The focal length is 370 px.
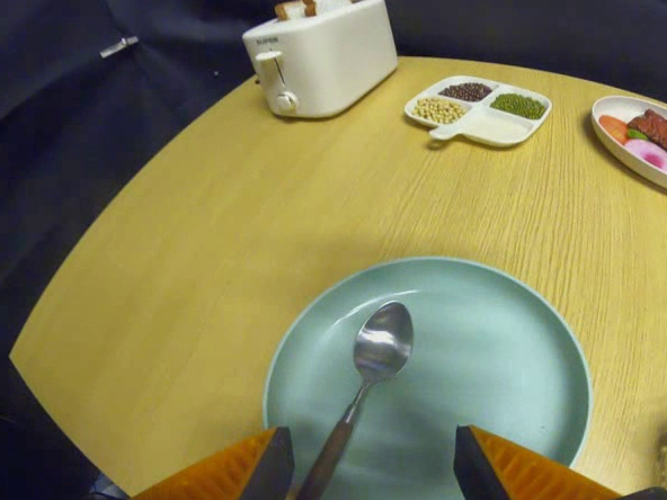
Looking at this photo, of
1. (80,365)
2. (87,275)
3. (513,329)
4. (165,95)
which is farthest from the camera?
(165,95)

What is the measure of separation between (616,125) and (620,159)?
8.2 cm

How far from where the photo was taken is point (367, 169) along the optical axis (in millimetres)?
390

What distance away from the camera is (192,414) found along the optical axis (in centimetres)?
25.5

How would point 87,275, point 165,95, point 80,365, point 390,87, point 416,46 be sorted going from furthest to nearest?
point 165,95 > point 416,46 > point 390,87 > point 87,275 > point 80,365

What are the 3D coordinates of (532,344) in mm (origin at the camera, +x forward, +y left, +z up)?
(213, -132, -70)

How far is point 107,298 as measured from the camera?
37.4 centimetres

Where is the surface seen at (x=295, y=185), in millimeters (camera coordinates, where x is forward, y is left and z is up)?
(406, 43, 83)

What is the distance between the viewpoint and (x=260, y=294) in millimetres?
316

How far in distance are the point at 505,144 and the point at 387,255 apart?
19.6cm

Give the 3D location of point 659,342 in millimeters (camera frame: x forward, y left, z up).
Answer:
(187, -243, -72)

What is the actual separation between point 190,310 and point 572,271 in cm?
33.7

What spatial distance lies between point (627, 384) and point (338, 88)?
18.96 inches

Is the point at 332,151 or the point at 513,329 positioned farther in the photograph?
the point at 332,151

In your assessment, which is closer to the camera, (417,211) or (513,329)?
(513,329)

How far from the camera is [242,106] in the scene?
0.61 metres

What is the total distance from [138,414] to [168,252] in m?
0.20

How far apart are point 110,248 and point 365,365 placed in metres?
0.40

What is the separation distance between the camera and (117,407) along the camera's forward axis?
0.28 metres

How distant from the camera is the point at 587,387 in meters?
0.17

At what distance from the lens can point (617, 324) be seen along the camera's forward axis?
0.21m

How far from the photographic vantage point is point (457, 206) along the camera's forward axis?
1.060 feet
